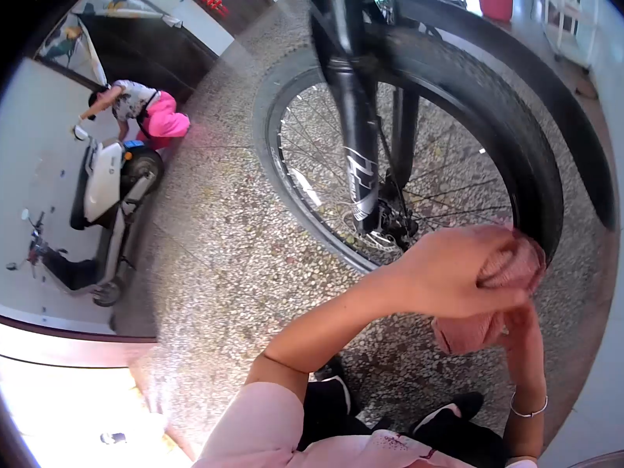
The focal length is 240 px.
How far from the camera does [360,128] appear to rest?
0.21 metres

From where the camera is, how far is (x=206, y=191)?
48.59 inches

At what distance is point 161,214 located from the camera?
4.861ft

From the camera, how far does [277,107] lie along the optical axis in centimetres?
36.3

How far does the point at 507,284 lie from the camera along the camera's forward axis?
0.15 metres

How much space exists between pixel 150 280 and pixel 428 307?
1667 mm

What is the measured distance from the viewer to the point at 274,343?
0.27 meters

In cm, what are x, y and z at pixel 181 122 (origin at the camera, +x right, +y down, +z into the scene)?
(-107.1, -90.5, 158.4)

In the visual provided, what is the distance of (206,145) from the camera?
54.65 inches

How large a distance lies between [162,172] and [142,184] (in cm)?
19.3

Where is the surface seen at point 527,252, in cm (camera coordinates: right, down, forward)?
(17.4, 1.2, 13.8)

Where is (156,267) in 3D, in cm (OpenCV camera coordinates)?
(-105.9, 20.5, 136.4)

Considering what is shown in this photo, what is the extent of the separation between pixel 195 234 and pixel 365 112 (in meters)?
1.20

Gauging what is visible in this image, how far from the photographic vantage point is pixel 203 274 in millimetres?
1071

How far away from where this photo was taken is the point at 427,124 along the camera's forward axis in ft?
2.31

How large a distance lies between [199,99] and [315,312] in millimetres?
2229

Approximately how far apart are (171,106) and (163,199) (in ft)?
2.43
